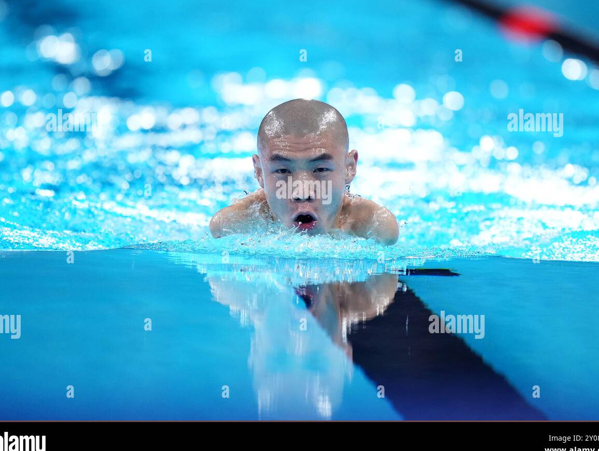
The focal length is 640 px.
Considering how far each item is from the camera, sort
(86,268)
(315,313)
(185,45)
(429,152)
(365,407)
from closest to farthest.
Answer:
(365,407)
(315,313)
(86,268)
(429,152)
(185,45)

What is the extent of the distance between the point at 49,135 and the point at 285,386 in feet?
23.3

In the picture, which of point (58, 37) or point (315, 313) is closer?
point (315, 313)

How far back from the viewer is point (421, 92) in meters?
9.16

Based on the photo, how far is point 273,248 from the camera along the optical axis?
129 inches

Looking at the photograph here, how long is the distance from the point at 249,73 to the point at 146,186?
3.49m

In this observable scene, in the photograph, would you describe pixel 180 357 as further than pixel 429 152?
No

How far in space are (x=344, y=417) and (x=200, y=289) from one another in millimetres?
1095

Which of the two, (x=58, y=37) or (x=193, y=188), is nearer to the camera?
(x=193, y=188)

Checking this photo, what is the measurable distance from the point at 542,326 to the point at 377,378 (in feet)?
2.38

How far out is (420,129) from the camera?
8.50 m

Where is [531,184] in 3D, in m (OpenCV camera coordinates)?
(2.44, -0.43, 6.71)

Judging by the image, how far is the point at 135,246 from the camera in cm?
358

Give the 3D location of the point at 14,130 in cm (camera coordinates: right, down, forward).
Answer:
(-339, -113, 766)

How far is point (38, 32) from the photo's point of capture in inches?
347

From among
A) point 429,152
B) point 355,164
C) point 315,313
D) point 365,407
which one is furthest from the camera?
point 429,152

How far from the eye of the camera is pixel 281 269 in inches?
112

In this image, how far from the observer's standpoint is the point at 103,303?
220 cm

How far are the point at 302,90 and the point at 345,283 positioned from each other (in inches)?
267

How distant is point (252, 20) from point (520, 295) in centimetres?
823

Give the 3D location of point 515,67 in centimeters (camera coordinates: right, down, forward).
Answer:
(302, -221, 894)

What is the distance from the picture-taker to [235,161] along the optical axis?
7.26m

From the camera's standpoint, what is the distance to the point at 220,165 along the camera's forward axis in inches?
280
